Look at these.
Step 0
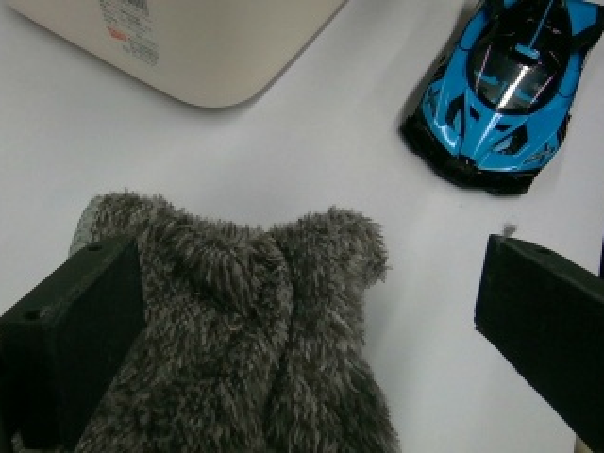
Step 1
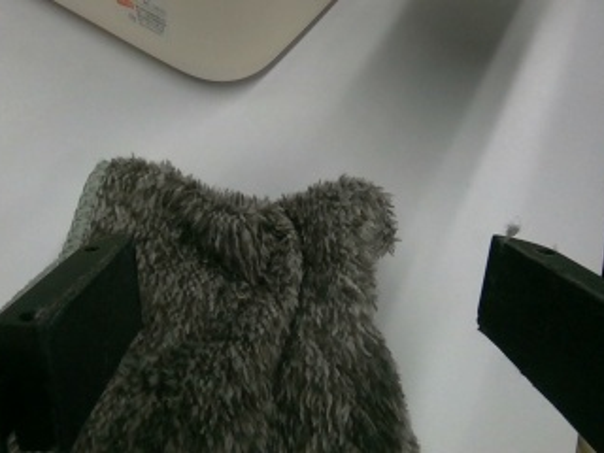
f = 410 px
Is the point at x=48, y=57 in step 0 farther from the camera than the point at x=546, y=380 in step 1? yes
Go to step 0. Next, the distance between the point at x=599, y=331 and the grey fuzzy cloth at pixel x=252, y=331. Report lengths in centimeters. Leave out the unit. 8.6
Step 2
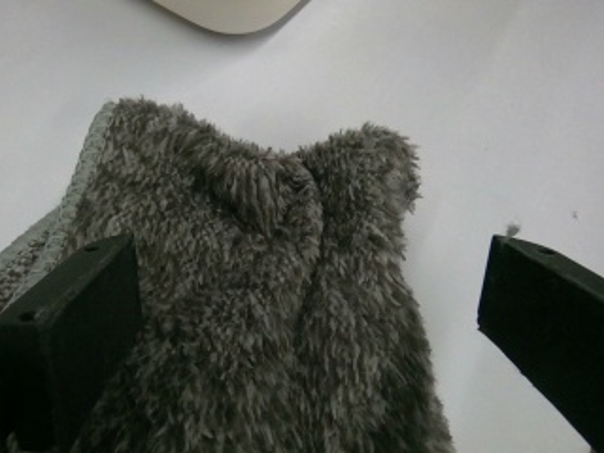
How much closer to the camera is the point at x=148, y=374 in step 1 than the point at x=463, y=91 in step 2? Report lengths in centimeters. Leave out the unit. 10.1
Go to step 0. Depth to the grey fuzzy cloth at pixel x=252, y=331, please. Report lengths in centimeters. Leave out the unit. 12.5
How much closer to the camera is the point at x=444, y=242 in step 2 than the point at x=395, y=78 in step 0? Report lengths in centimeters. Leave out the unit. 6.5
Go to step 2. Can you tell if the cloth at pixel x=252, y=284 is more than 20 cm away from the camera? no
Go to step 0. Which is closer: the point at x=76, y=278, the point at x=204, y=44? point at x=76, y=278
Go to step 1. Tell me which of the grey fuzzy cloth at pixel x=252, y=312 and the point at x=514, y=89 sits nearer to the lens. grey fuzzy cloth at pixel x=252, y=312
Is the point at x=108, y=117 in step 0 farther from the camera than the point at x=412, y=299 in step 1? yes
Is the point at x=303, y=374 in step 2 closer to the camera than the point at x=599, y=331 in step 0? no
